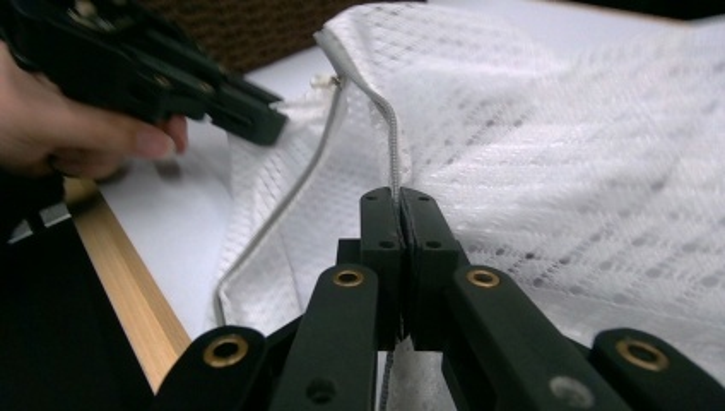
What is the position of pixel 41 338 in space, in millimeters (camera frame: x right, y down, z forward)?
(-166, 69, 192)

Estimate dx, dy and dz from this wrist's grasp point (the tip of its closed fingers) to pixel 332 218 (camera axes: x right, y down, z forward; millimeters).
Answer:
(-24, 0, 80)

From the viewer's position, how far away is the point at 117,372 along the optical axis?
0.17m

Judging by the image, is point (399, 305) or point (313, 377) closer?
point (313, 377)

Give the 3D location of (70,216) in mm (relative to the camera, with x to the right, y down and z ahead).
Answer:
(-192, 8, 244)

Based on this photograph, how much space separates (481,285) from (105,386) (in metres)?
0.19

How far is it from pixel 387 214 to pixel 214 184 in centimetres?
18.4

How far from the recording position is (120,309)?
0.19 metres

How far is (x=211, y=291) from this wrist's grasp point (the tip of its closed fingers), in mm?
116

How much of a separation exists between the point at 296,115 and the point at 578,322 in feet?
0.59

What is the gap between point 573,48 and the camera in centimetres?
34.6

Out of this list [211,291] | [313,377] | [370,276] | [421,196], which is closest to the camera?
[313,377]

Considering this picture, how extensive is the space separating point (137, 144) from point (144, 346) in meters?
0.11

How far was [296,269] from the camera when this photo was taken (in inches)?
7.32

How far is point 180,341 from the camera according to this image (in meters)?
0.17

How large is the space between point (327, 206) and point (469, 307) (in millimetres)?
138

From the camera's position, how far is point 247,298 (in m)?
0.18

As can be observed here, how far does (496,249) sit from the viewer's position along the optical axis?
166 mm

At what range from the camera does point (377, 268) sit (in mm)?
81

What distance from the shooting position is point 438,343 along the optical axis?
0.08 metres

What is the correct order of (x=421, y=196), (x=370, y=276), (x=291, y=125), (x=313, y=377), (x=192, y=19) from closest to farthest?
(x=313, y=377), (x=370, y=276), (x=421, y=196), (x=291, y=125), (x=192, y=19)

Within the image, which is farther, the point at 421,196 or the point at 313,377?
the point at 421,196

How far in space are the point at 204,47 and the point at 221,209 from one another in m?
0.18

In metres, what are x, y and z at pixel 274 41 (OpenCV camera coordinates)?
(-0.085, -0.159, 0.360)

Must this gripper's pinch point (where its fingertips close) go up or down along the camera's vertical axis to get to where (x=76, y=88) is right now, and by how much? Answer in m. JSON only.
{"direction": "up", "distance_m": 0.064}

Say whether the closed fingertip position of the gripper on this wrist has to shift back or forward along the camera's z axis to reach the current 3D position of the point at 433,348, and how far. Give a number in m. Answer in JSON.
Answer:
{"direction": "back", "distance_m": 0.030}

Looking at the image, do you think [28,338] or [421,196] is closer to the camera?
[421,196]
